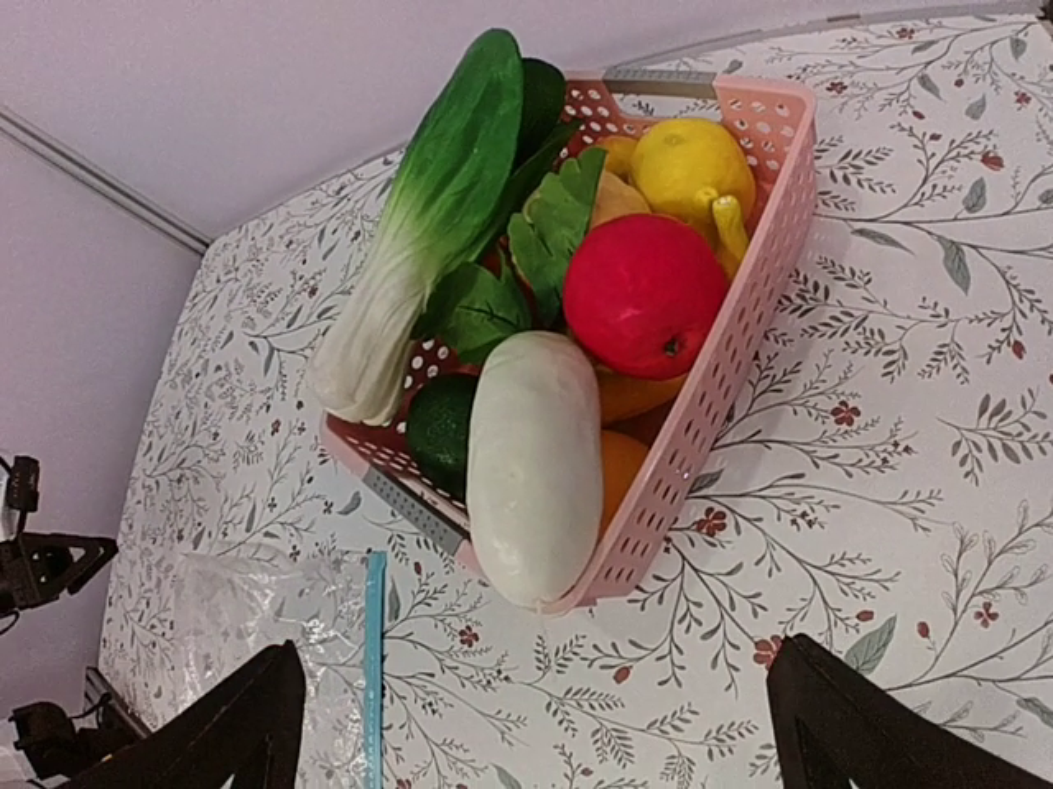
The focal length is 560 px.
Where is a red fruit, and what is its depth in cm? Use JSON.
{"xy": [645, 288], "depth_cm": 22.6}
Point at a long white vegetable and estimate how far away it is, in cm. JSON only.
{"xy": [535, 472], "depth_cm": 20.7}
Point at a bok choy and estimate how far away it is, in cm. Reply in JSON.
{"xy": [454, 168], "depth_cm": 27.2}
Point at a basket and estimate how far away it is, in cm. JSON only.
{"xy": [769, 115], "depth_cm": 26.7}
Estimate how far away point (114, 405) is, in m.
0.713
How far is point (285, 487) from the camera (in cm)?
46.7
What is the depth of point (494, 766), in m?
0.281
